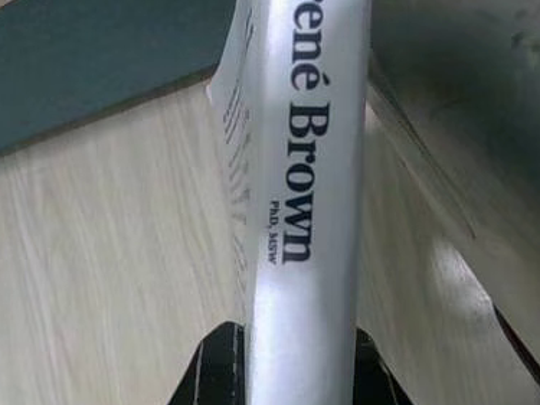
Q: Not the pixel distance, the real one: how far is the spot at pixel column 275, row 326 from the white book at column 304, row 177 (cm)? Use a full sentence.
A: In the real scene, the spot at pixel column 275, row 326 and the white book at column 304, row 177 are separated by 1.7 cm, point to point.
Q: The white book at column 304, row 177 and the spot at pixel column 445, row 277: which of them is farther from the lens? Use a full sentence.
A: For the white book at column 304, row 177 versus the spot at pixel column 445, row 277, the deeper object is the spot at pixel column 445, row 277.
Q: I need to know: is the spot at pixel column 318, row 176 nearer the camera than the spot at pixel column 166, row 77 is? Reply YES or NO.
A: YES
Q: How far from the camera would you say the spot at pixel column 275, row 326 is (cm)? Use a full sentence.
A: Along the camera's viewing axis, the spot at pixel column 275, row 326 is 6.7 cm out.
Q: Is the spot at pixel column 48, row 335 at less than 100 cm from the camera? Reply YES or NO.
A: YES
